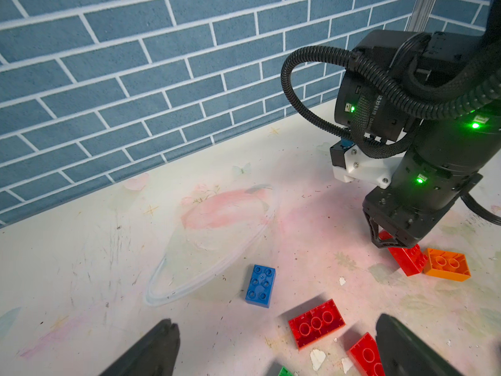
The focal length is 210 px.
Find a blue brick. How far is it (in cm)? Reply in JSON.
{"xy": [260, 285], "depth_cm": 29.2}
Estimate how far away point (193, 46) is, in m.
0.389
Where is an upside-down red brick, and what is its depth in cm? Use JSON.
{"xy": [317, 323], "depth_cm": 26.4}
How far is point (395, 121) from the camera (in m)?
0.161
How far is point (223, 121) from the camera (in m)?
0.513
